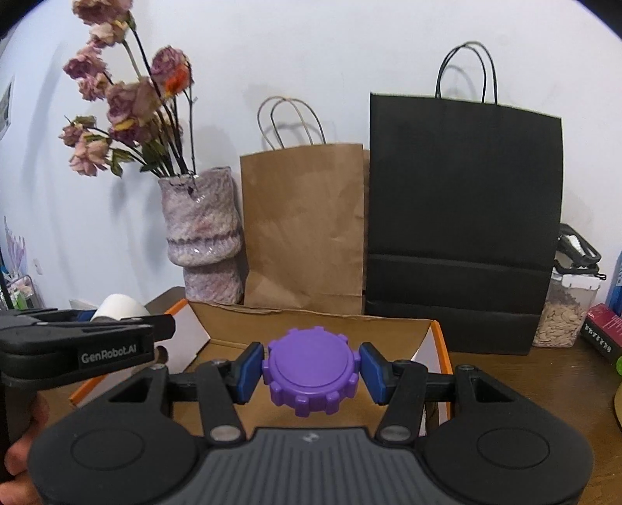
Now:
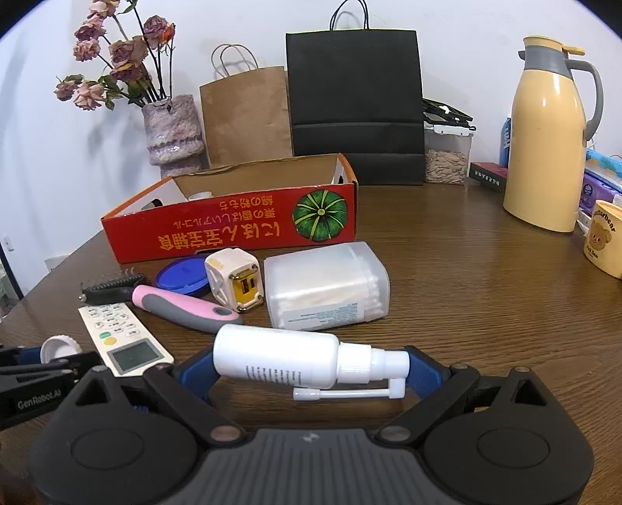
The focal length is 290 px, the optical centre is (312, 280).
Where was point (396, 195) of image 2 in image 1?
hidden
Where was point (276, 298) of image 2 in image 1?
out of view
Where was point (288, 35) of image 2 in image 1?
[373, 97]
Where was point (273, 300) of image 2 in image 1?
out of view
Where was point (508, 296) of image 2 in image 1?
out of view
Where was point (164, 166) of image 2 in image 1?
[186, 268]
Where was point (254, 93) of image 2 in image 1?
[315, 184]
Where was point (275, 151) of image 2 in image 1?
[340, 282]
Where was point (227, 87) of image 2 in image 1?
[278, 166]
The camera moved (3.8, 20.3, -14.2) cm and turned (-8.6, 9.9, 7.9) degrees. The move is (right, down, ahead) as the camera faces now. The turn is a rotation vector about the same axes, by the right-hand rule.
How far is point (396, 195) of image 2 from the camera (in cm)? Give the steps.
Same point in image 1: hidden, so can't triangulate
Estimated depth ≈ 47.5 cm
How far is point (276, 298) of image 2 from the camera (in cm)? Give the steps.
Same point in image 1: out of view, so can't triangulate
Estimated depth ≈ 18.6 cm
